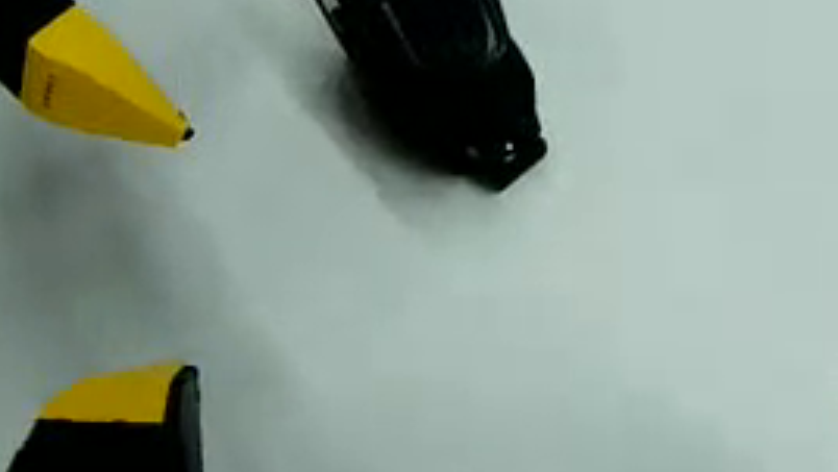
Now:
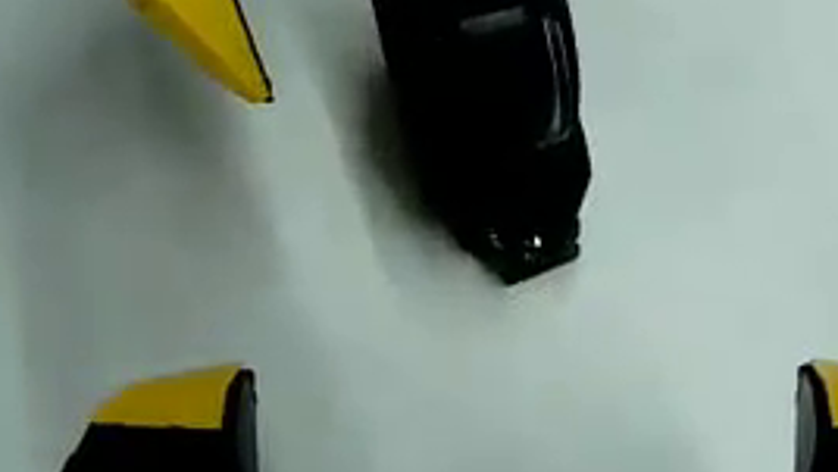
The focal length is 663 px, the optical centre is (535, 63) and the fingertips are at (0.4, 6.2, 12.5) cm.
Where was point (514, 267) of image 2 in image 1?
[498, 174]
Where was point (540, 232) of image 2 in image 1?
[509, 138]
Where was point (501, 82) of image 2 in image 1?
[439, 22]
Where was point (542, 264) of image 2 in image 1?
[520, 165]
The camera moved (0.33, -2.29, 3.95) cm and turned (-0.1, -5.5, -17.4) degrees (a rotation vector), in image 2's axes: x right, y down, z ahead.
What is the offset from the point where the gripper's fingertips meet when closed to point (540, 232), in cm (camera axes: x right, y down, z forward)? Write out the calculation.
Match in image 1: (509, 138)
Lens distortion: small
Corrected for the turn = (509, 138) rotated by (0.1, 5.5, 17.4) degrees = (551, 135)
Shift in y = 135 - 232 = -97 px
Pixels from centre = 135 - 63 = 72 px
Depth = (focal length * move down - pixels from centre * move ahead) / shift = (663 * (-2.29) - 72 * 3.95) / (-97) = (-1518.27 - 284.4) / (-97) = -1802.67 / (-97) = 18.6 cm
Right of the camera = (x - centre x) * depth / focal length = (540 - 535) * 18.6 / 663 = 0.1 cm
Down from the camera = (y - centre y) * depth / focal length = (232 - 63) * 18.6 / 663 = 4.7 cm
Offset = (right, down, depth) - fingertips = (0.1, 4.7, 18.6) - (0.4, 6.2, 12.5) = (-0.3, -1.5, 6.1) cm
Between the fingers? no
